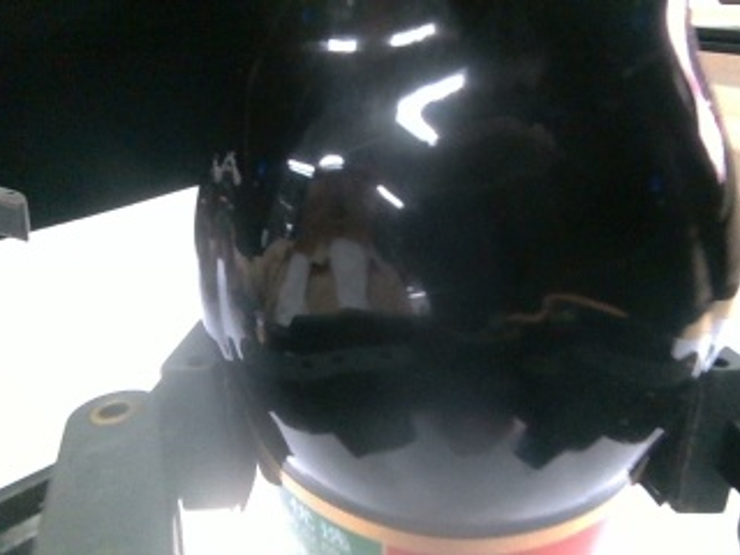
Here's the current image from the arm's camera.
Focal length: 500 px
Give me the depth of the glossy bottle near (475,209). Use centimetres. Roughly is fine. The glossy bottle near (475,209) sits about 5 centimetres away.
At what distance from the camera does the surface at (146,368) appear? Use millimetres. 292 millimetres or so.
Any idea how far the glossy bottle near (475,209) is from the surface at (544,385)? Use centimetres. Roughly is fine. About 2 centimetres apart.
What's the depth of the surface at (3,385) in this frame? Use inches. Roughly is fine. 11 inches.
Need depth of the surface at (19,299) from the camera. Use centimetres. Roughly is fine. The camera is 36 centimetres from the surface at (19,299).
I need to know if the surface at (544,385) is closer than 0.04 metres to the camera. no
